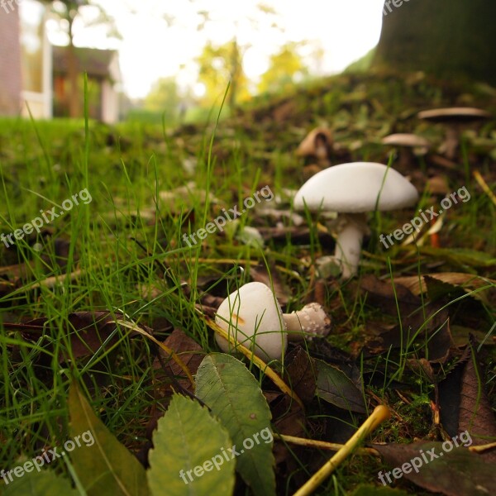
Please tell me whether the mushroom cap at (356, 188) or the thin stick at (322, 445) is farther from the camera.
the mushroom cap
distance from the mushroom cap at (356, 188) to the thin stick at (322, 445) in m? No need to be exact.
0.16 m
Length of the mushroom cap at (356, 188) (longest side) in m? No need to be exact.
0.07 m
